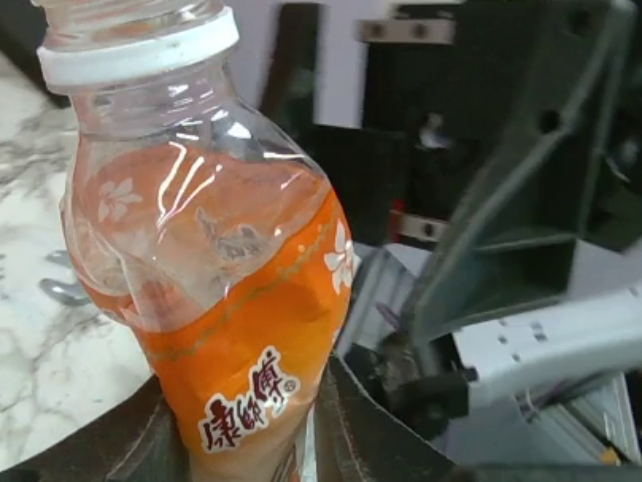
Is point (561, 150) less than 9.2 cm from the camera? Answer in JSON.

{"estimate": false}

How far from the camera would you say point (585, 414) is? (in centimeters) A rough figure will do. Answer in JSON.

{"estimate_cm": 100}

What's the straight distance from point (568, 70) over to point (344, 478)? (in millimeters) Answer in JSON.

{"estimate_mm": 168}

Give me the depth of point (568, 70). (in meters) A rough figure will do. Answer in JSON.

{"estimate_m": 0.20}

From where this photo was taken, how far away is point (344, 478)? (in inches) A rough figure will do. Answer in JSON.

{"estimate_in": 3}

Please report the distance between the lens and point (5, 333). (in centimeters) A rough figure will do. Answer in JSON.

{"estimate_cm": 43}

